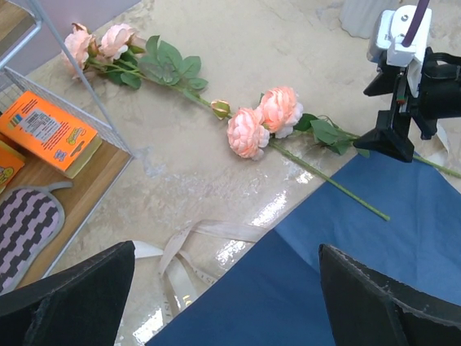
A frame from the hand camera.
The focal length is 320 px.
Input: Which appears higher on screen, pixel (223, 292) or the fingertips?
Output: The fingertips are higher in the image.
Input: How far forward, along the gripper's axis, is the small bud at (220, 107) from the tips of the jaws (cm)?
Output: About 35.2 cm, forward only.
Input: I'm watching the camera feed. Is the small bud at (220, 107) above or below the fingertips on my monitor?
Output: In the photo, the small bud at (220, 107) is above the fingertips.
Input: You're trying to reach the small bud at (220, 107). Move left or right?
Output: That's left.
